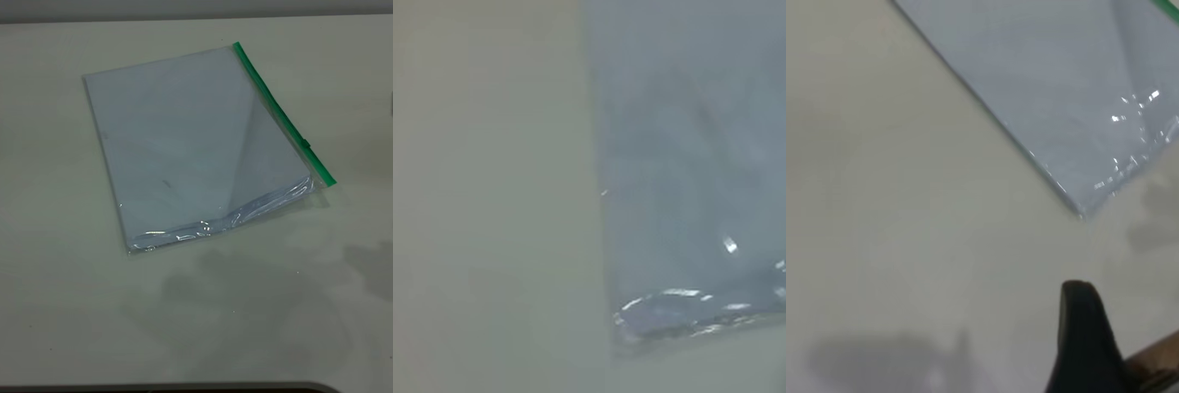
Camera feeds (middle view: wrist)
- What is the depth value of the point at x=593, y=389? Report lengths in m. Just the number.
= 0.42
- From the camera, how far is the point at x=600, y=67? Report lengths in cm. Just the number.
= 43
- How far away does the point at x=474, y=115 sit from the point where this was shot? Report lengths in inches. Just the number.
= 19
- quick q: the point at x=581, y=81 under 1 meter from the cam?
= yes
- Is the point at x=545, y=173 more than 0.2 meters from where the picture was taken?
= yes
